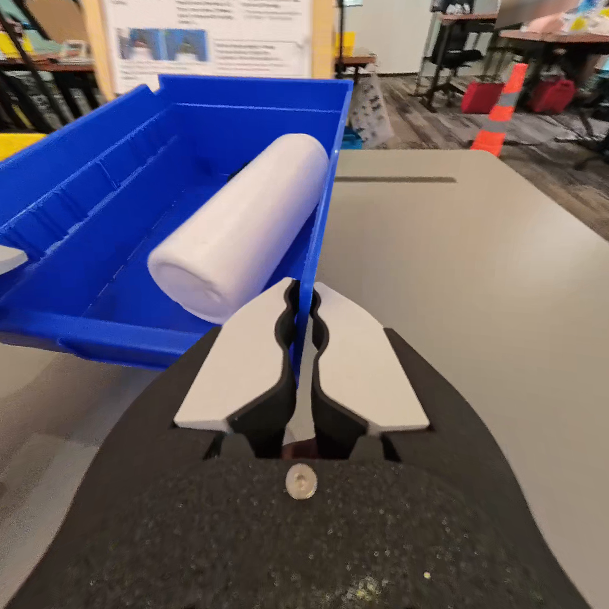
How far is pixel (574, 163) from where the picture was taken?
roughly 221.1 centimeters
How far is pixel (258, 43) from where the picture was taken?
roughly 35.8 centimeters
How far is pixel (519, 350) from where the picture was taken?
roughly 24.1 centimeters
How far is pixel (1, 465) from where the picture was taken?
roughly 18.1 centimeters
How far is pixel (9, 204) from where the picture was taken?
roughly 16.4 centimeters
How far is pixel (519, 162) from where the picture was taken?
roughly 224.4 centimeters
